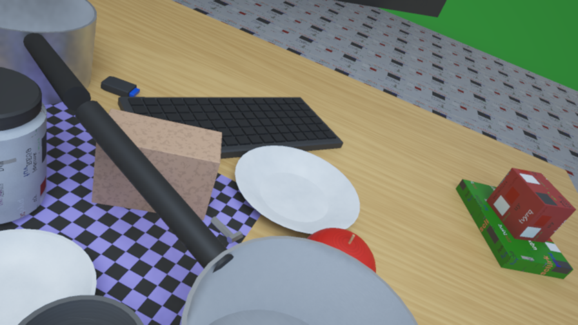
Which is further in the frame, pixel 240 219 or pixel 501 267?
pixel 501 267

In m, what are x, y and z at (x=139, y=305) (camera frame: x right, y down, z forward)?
(-0.124, 0.119, 0.360)

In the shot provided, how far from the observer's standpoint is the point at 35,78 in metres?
0.499

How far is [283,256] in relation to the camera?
35.2 cm

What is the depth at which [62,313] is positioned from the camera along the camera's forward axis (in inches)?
9.32

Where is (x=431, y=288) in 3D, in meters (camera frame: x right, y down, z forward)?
(0.161, 0.142, 0.488)

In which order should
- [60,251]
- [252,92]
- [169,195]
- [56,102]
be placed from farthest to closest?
[252,92] → [56,102] → [60,251] → [169,195]

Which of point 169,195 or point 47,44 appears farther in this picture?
point 47,44

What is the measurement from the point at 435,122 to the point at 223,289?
2.176ft

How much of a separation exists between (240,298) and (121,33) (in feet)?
1.863

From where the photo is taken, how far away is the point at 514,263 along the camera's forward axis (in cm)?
55.5

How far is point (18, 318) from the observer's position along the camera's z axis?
12.49 inches

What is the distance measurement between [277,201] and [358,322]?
7.58 inches

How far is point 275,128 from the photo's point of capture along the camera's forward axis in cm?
62.4

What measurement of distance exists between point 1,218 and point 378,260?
37.7cm

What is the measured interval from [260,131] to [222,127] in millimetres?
54

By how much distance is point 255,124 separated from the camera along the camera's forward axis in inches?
24.18

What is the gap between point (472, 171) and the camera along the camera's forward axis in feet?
2.472

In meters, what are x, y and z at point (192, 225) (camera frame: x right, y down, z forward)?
(-0.070, 0.046, 0.313)

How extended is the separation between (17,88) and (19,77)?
0.063ft

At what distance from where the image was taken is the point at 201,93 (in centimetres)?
67.2

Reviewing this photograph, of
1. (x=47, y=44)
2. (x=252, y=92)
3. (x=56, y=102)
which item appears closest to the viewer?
(x=47, y=44)

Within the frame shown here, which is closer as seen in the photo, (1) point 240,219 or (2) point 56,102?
(1) point 240,219
